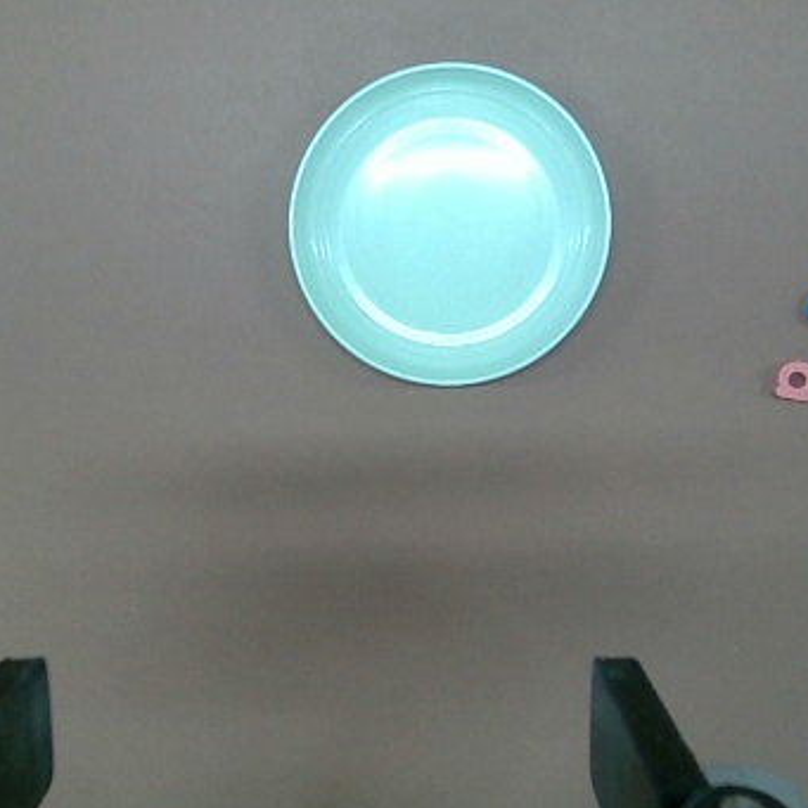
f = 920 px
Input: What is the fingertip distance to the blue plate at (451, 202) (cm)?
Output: 44.2
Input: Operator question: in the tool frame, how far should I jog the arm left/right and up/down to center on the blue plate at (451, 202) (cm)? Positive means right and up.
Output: (5.3, 10.6)
